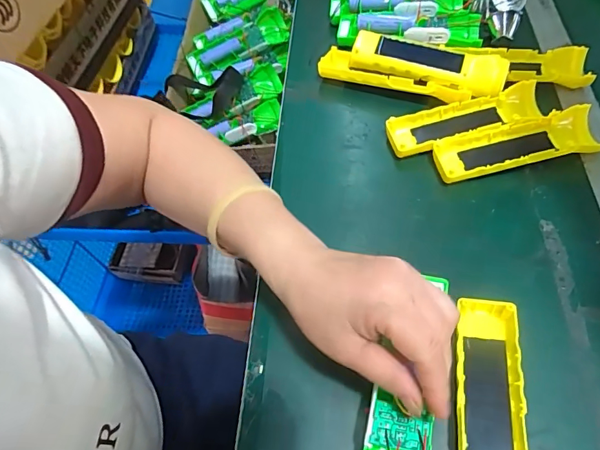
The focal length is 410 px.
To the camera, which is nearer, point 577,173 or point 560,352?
point 560,352

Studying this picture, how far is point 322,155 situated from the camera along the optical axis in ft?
1.345

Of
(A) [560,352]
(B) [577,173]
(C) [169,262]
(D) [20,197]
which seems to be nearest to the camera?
(D) [20,197]

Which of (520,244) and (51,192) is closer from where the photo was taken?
(51,192)

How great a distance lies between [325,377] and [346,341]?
79 millimetres

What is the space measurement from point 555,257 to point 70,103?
36.9cm

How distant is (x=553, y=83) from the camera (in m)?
0.422

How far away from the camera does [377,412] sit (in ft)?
0.795

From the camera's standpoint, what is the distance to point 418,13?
485 mm

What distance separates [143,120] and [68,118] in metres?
0.072

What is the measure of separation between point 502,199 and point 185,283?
3.096 feet

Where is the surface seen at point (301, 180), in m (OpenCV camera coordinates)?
(0.005, -0.042, 0.406)

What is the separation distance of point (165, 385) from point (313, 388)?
23.7 cm

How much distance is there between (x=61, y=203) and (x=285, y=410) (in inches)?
7.53

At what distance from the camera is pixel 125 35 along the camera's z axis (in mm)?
769

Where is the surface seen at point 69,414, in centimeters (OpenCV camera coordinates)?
(-10.5, 8.9, 20.2)

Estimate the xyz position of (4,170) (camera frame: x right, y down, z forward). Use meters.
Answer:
(-0.143, -0.025, 0.229)

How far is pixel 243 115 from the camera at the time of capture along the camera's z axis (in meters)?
0.662

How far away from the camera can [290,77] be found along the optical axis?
480mm

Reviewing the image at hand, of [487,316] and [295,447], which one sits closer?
[295,447]

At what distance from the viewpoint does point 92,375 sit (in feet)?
0.721

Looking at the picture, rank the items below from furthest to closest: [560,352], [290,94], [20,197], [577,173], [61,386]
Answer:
1. [290,94]
2. [577,173]
3. [560,352]
4. [20,197]
5. [61,386]

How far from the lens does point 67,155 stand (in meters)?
0.262
